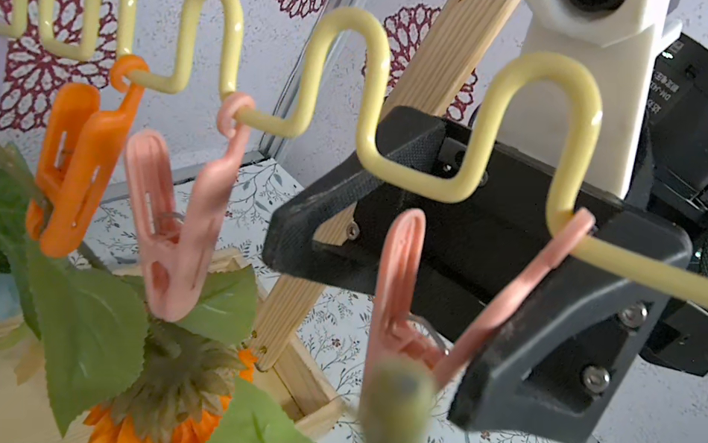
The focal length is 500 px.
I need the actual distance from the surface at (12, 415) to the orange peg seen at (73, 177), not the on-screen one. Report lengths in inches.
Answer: 14.2 inches
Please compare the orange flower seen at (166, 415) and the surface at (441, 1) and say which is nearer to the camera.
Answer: The closer one is the orange flower seen at (166, 415).
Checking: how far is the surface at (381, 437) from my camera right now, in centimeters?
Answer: It's roughly 6.8 centimeters from the lens.
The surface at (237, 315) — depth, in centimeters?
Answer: Maybe 27.0 centimeters.
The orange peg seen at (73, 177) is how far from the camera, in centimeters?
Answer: 17.5 centimeters or so.
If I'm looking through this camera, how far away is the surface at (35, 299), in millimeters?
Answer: I'd say 212 millimeters.
